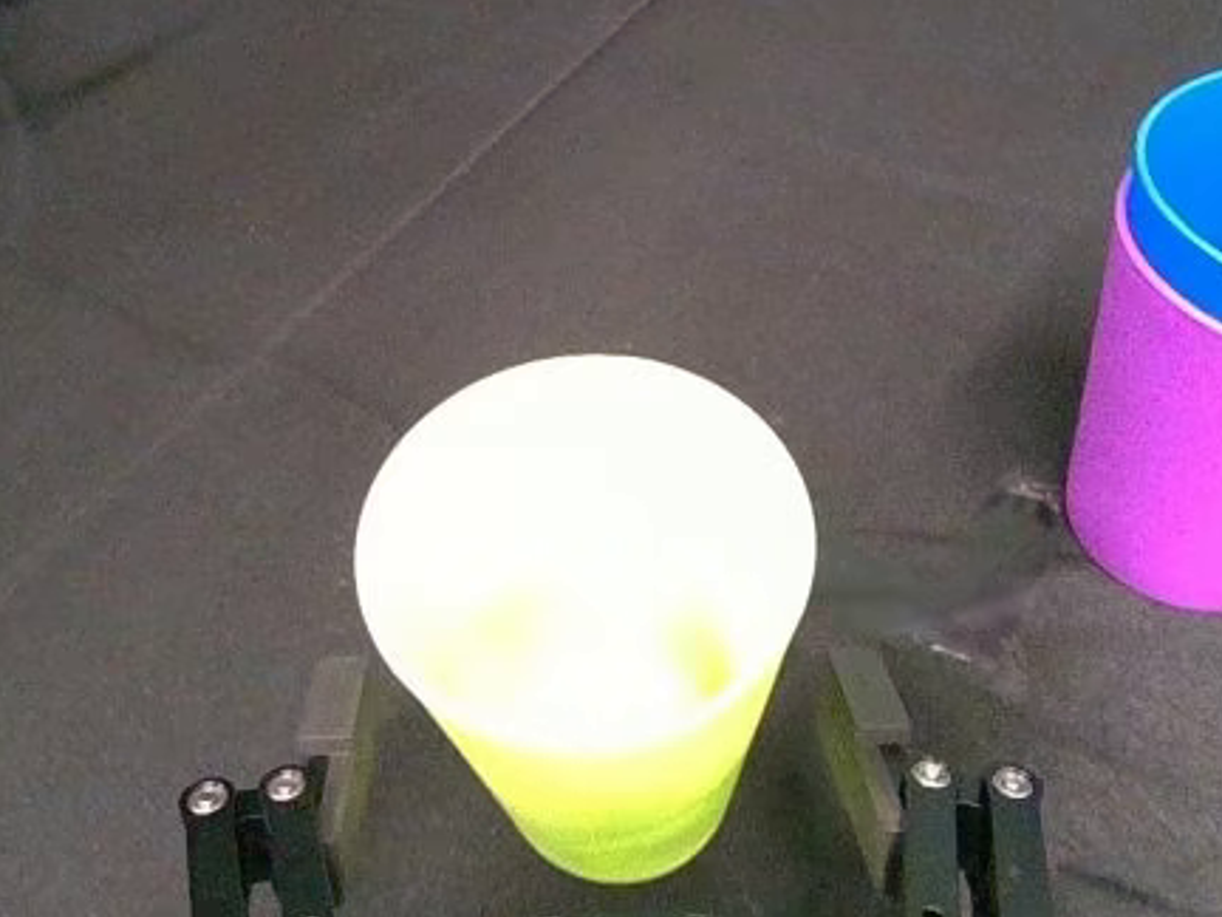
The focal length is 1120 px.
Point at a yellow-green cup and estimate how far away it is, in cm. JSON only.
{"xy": [586, 539], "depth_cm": 18.7}
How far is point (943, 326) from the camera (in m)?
0.280
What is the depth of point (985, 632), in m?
0.223
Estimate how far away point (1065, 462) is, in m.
0.248
